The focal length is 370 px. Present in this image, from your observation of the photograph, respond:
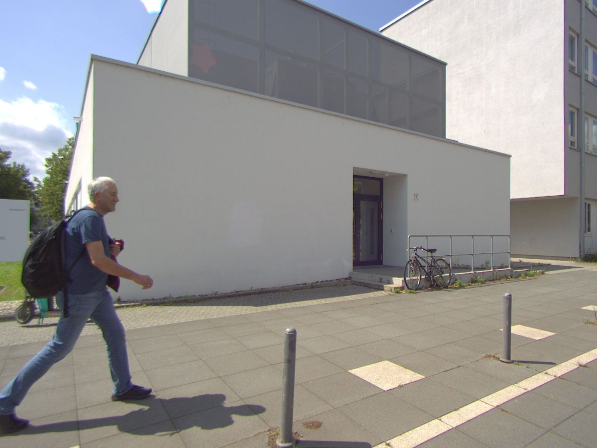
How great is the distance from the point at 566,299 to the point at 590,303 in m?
0.44

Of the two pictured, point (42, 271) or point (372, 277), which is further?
point (372, 277)

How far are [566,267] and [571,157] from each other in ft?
25.0

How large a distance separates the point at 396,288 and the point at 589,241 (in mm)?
17586

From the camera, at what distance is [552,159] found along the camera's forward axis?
17.2 metres

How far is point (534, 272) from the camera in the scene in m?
11.5

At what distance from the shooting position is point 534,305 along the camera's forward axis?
22.5ft

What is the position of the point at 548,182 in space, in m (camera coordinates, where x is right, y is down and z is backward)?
(12.21, -1.96, -17.35)

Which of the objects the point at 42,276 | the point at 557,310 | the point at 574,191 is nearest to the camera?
the point at 42,276

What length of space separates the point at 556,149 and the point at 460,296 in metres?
14.0

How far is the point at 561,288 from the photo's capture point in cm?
878

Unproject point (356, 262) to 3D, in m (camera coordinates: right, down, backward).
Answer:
(1.89, 1.18, -11.75)

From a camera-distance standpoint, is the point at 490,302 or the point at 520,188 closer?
the point at 490,302

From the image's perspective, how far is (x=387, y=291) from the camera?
7.96 meters

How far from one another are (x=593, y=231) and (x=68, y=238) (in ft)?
80.9

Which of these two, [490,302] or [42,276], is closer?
[42,276]

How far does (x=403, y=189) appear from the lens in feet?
37.8

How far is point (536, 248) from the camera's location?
19.3 m

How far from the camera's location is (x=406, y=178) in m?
11.5

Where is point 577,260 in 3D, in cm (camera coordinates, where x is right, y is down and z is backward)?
(1305, 163, -1657)

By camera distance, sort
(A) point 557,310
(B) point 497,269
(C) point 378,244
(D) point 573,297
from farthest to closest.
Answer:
1. (C) point 378,244
2. (B) point 497,269
3. (D) point 573,297
4. (A) point 557,310

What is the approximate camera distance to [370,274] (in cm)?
934

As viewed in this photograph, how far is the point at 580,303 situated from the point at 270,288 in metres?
6.37
